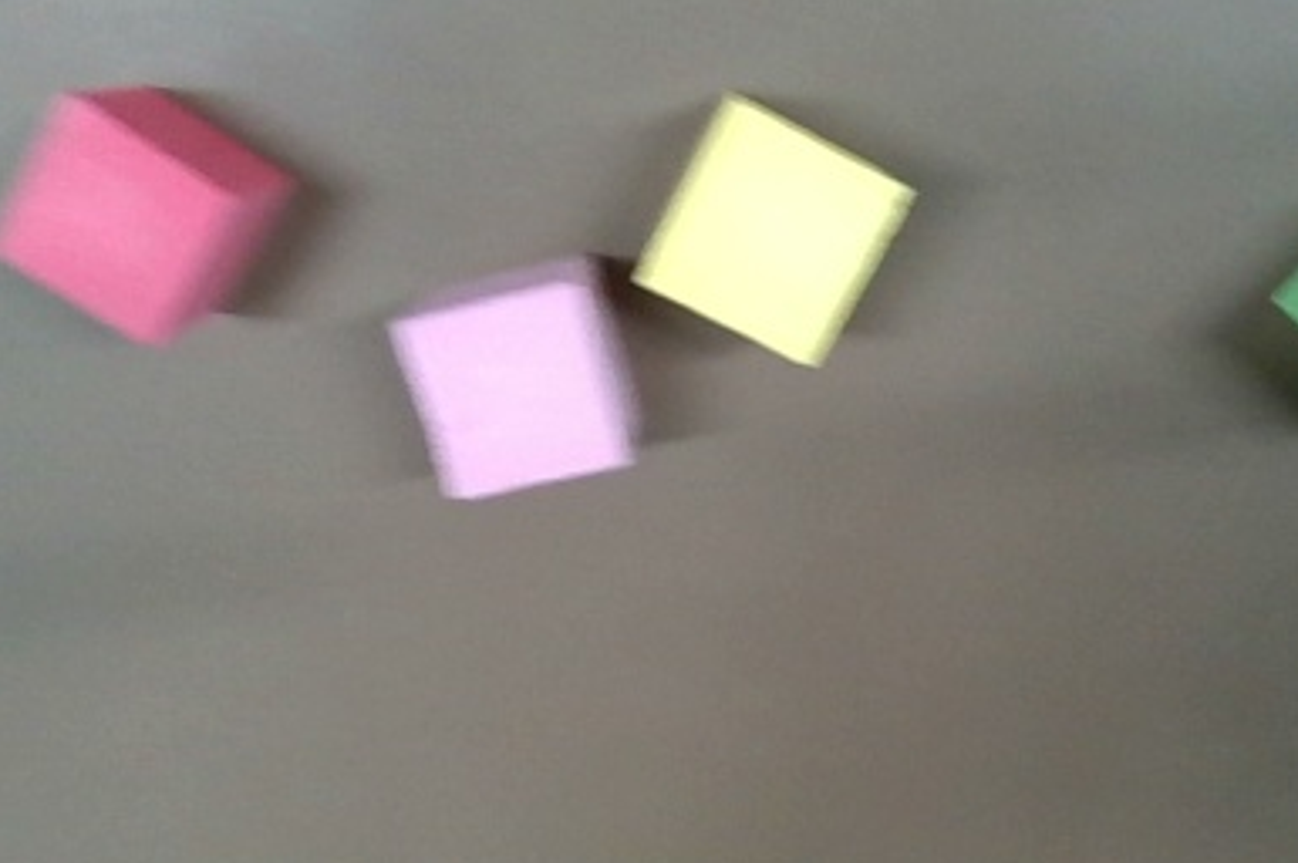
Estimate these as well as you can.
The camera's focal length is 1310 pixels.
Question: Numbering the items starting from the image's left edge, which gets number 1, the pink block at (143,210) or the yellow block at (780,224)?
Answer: the pink block

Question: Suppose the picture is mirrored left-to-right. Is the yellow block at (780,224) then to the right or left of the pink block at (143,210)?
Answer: left

